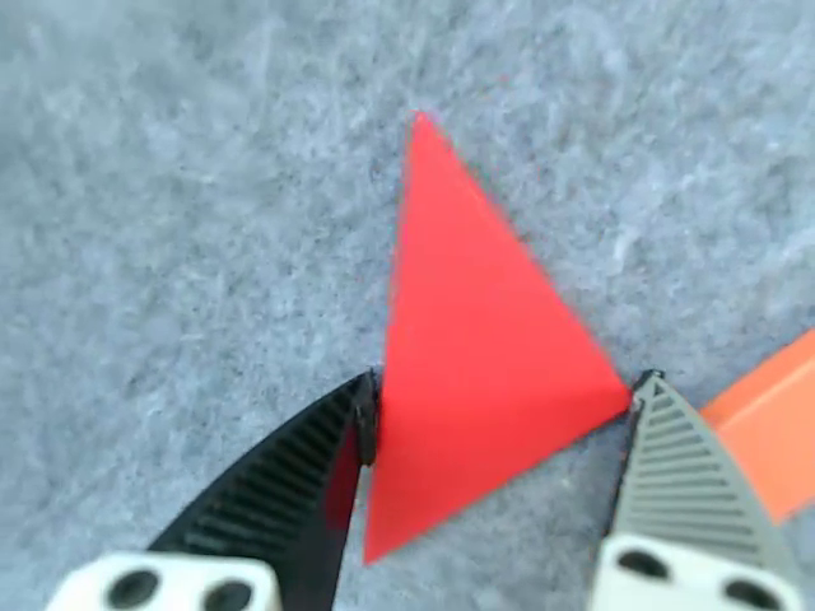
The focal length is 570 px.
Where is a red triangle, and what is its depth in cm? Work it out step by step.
Location: (497, 381)
Edges: (387, 337), (607, 361)
Apparent size = sqrt((607 - 387)^2 + (361 - 337)^2) = 221 px
Actual size: about 4.2 cm
Distance from the camera = focal length * actual size / apparent size = 570 * 4.2 / 221 = 10.8 cm
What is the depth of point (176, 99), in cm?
10.0
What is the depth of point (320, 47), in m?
0.095
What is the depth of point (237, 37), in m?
0.096
